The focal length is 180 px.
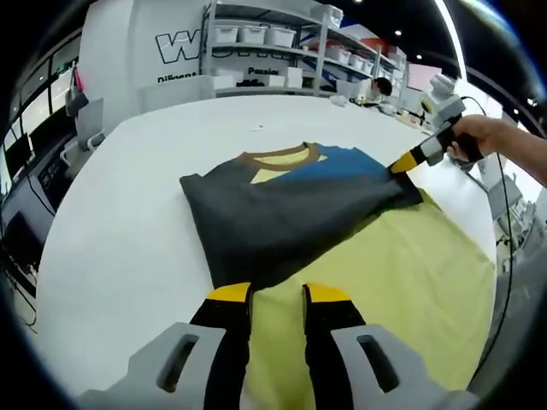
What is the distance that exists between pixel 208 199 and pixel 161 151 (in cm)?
22.4

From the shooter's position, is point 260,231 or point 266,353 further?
point 260,231

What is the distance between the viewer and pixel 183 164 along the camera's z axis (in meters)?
0.250

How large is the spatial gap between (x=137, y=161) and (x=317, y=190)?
32.1 centimetres

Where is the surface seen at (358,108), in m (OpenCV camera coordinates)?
(0.519, -0.613, 0.958)

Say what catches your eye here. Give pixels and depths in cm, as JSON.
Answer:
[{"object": "T-shirt", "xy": [282, 222], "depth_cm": 16.2}, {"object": "person", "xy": [382, 85], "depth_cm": 144.0}, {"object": "white table", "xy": [128, 213], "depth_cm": 16.4}, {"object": "pale yellow sheet", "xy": [402, 282], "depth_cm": 12.6}]

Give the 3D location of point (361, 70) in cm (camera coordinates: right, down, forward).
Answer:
(150.3, -241.4, 232.5)

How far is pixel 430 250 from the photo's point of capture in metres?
0.153

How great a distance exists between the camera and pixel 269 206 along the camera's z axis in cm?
17.9

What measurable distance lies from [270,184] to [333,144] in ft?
0.708

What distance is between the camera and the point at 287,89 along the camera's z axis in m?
2.018

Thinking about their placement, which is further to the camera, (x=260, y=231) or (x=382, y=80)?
(x=382, y=80)

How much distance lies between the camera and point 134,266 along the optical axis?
11.9cm

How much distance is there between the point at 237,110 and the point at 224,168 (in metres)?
0.404

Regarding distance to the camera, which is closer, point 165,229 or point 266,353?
point 266,353

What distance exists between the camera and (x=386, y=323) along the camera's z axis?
9.9cm

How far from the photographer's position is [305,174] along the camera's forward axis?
9.41 inches

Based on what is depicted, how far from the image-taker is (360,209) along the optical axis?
0.189m
